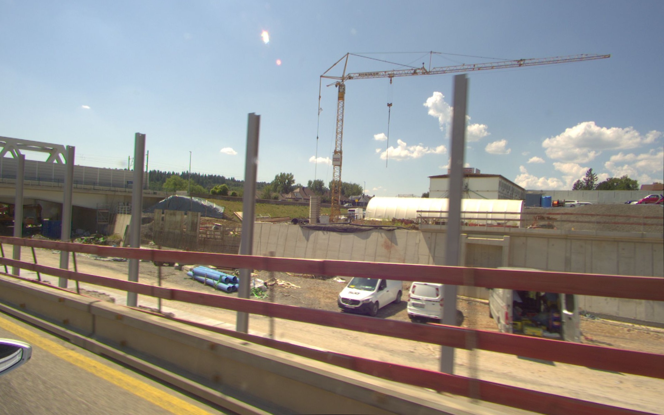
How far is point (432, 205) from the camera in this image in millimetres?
59171

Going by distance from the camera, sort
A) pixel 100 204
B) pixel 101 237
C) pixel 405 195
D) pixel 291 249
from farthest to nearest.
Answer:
pixel 405 195, pixel 100 204, pixel 101 237, pixel 291 249

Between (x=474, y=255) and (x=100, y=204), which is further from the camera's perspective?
(x=100, y=204)

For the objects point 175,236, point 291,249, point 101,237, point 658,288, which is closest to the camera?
point 658,288

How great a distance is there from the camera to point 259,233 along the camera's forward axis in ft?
121

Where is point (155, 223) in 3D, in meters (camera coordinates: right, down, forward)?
(-26.09, 1.32, 49.93)

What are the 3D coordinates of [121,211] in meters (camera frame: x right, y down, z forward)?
(-37.69, -0.44, 60.78)

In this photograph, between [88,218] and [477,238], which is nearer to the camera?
[477,238]

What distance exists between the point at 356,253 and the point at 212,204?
46615mm

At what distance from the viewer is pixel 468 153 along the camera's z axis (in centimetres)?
603

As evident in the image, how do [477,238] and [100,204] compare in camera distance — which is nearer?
[477,238]

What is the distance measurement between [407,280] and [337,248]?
7.23 metres

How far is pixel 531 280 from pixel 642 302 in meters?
14.3

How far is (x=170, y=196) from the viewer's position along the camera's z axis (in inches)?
2546

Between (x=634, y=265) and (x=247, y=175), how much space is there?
24319mm

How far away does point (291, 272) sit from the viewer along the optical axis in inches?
1179

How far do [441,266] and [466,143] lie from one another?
22.0 meters

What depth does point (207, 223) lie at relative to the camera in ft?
190

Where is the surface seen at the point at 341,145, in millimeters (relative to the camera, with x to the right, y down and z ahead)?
(1427, -9860, 50874)

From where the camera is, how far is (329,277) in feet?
100

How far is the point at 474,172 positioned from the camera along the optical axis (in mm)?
75486

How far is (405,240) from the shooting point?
28.4 m

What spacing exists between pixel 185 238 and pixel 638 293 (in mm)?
48391
